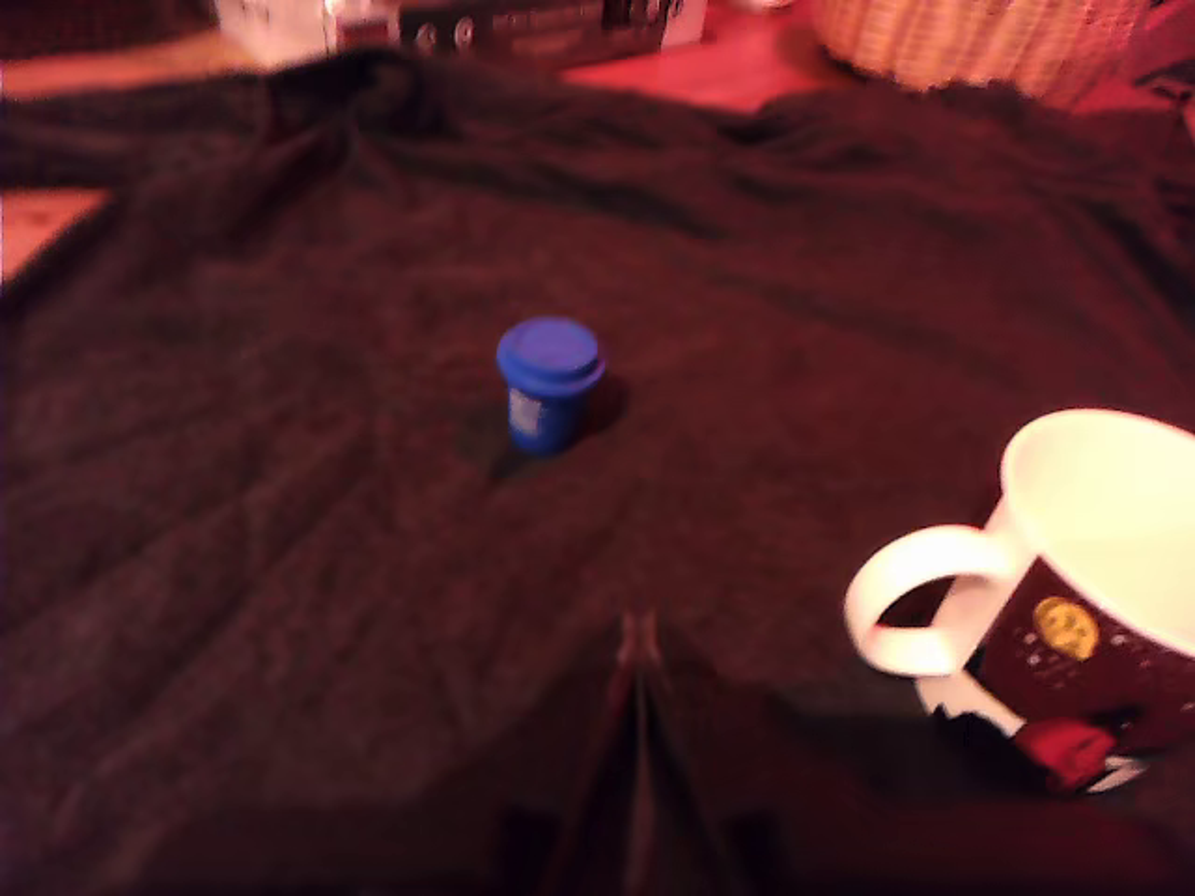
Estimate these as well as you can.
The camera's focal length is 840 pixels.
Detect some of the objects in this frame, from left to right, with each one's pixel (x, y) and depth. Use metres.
1. black cloth shirt: [363, 392]; 0.309 m
2. blue toy cup: [549, 366]; 0.270 m
3. wicker basket: [1052, 51]; 0.560 m
4. white and brown mug: [1074, 602]; 0.195 m

